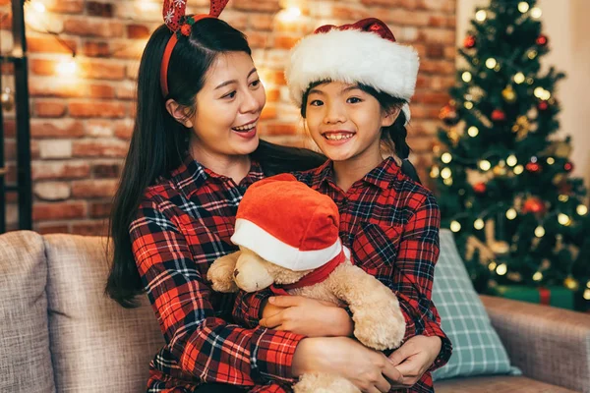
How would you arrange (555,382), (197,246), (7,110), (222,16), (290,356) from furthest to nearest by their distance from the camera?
(222,16) > (7,110) > (555,382) > (197,246) > (290,356)

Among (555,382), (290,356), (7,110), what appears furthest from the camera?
(7,110)

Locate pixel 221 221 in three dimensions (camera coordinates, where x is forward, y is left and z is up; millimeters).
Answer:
(1500, 175, -60)

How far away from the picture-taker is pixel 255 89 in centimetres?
156

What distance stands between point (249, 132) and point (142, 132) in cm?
26

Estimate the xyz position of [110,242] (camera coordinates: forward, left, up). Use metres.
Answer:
(1.81, 0.53, -0.13)

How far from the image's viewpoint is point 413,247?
131 centimetres

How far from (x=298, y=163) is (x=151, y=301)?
0.59 m

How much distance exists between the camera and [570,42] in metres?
3.95

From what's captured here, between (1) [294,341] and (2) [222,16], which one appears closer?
(1) [294,341]

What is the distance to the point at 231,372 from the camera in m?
1.21

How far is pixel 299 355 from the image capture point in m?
1.17

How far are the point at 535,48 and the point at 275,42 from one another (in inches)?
53.1

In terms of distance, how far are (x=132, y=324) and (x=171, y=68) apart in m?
0.69

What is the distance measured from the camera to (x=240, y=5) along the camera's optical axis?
10.5ft

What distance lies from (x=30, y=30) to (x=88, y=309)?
153 centimetres

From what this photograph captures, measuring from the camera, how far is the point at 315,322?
117 centimetres

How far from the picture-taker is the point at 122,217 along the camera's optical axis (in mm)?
1461

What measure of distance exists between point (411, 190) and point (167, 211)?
1.82 ft

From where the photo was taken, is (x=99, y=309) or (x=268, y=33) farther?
(x=268, y=33)

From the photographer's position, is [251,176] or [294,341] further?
[251,176]

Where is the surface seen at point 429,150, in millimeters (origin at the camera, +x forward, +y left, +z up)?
(3875, -830, 283)

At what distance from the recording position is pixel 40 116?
106 inches
